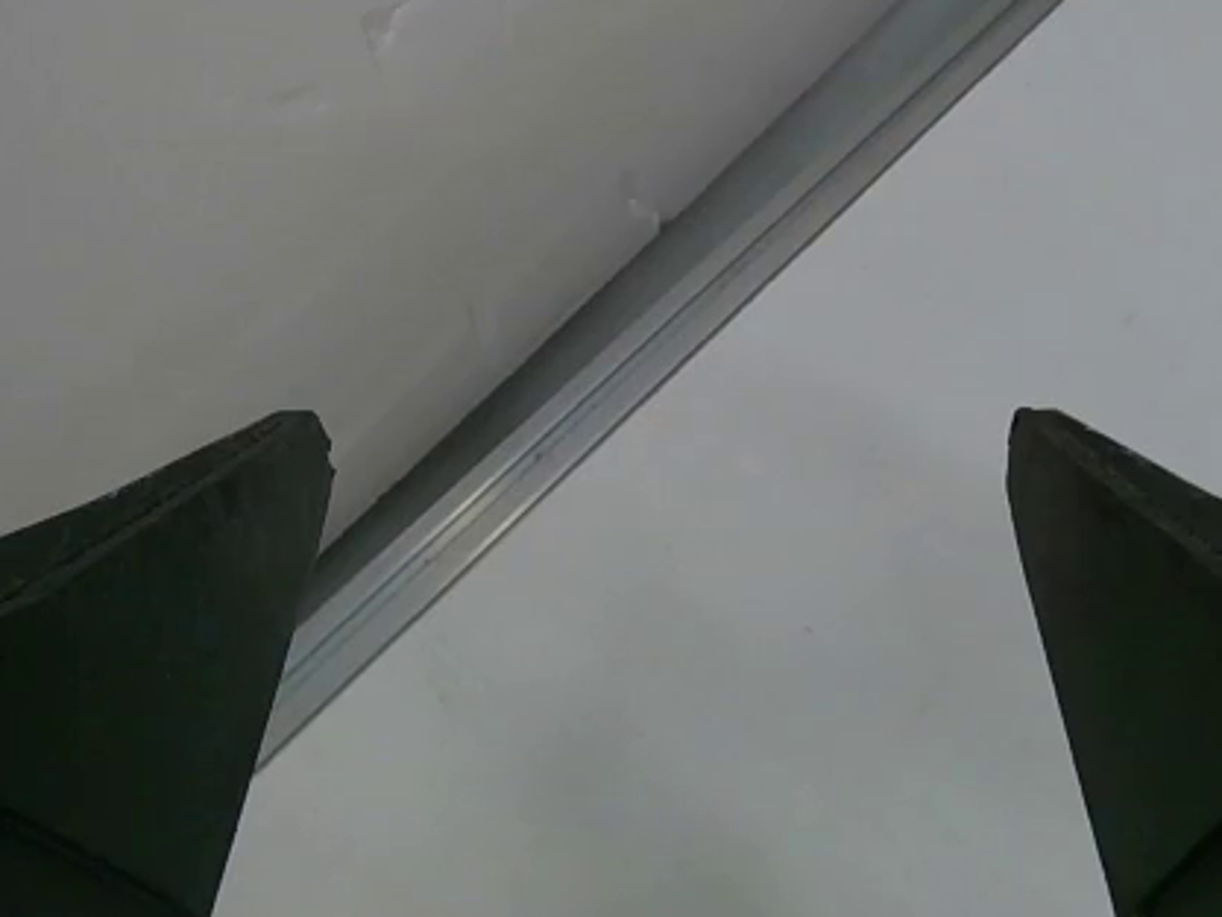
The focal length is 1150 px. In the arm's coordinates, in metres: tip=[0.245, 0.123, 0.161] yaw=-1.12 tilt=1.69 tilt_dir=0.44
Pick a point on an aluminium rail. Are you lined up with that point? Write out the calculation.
Aluminium rail: at (725, 279)
Going straight down, the gripper lands at: (787, 866)
Error right in the picture ≈ -0.011 m
Error up in the picture ≈ 0.194 m
Picture right, in the arm's axes = (cos(yaw), sin(yaw)) = (cos(-1.12), sin(-1.12)) = (0.436, -0.900)
Picture up, in the arm's axes = (-sin(yaw), cos(yaw)) = (0.900, 0.436)
Move = error right × picture right + error up × picture up = -0.011 × (0.436, -0.900) + 0.194 × (0.900, 0.436) = (0.170, 0.094) m
Goal = tip + move = (0.245, 0.123) + (0.170, 0.094) = (0.415, 0.217) m
Distance to move = √(0.170² + 0.094²) = 0.194 m
Lined up (within 0.02 m)? 0.194 ≥ 0.02, so no
